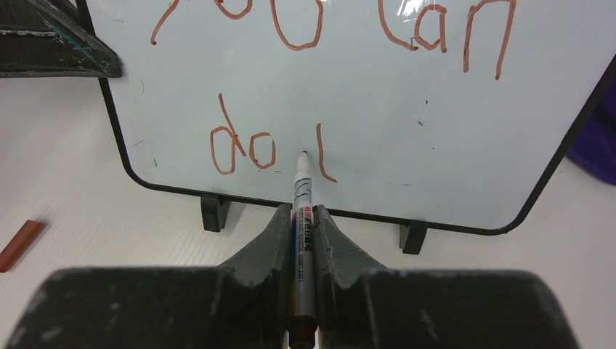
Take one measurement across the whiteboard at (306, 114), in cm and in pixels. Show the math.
Real span ≈ 29.6 cm
Endpoints: (111, 114), (577, 114)
Apparent span = 577 - 111 = 466 px
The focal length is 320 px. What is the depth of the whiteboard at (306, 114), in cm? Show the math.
Depth = focal length * real span / apparent span = 320 * 29.6 / 466 = 20.3 cm
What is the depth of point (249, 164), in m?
0.229
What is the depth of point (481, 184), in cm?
21.3
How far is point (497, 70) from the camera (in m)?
0.175
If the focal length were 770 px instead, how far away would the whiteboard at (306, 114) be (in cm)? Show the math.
Depth = focal length * real span / apparent span = 770 * 29.6 / 466 = 48.9 cm
